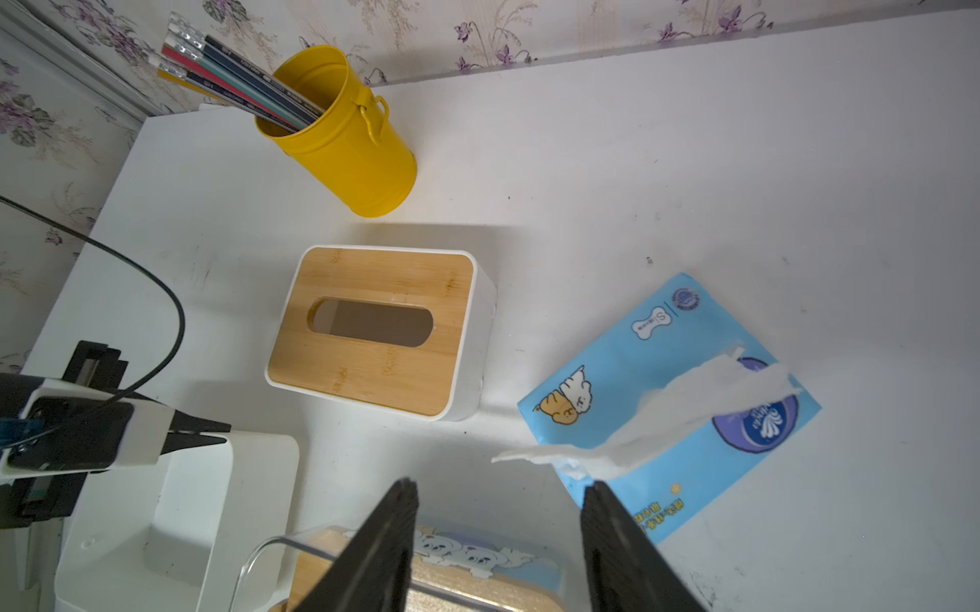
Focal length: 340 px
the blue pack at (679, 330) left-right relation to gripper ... Right.
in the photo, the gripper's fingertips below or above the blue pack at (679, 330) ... Below.
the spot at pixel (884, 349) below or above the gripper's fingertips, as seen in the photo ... Above.
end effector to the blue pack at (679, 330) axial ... 11.1cm.
